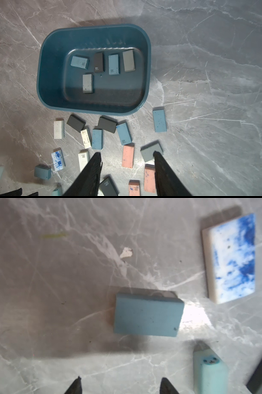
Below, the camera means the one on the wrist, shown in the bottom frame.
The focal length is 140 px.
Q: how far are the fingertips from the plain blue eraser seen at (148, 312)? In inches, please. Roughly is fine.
I'd put it at 2in.
